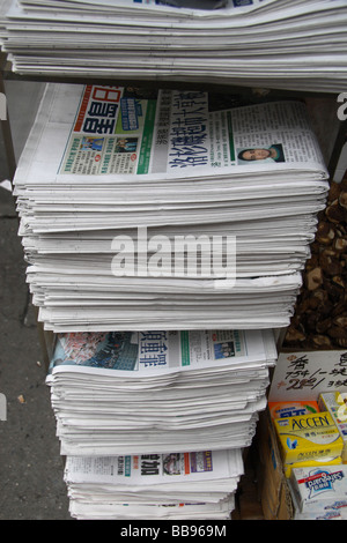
Out of the folded newspaper @ column 167, row 208 and the cardboard box @ column 271, row 473, which is closer in? the folded newspaper
Compute the norm of the vector from point column 44, row 44 to the cardboard box @ column 271, row 473. 67.0 cm
Please give distance of point column 176, row 183 from the folded newspaper @ column 167, row 208. 2.8 cm
